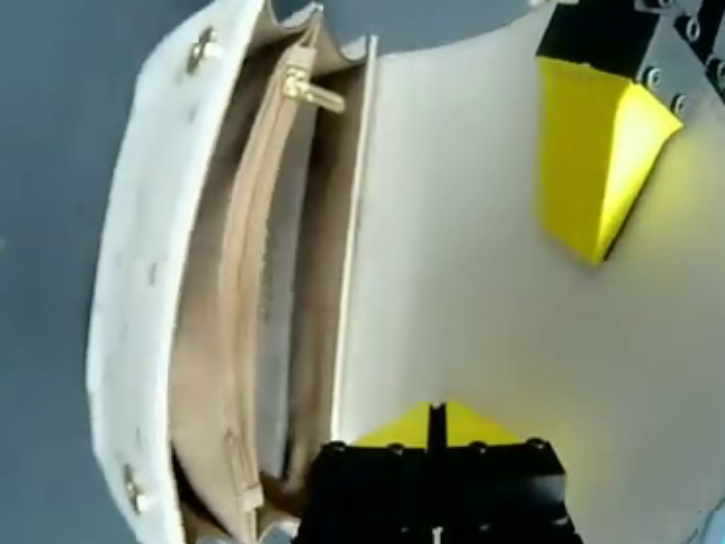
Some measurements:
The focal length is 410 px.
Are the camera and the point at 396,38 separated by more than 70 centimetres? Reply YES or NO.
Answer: NO
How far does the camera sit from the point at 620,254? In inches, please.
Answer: Around 3.0 inches.
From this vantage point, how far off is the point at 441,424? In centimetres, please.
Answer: Around 9.8 centimetres.
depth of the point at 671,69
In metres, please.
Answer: Approximately 0.054 metres.
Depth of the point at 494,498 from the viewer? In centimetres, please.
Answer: Somewhere near 6.4 centimetres.
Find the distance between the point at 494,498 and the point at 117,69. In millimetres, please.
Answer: Approximately 264 millimetres.
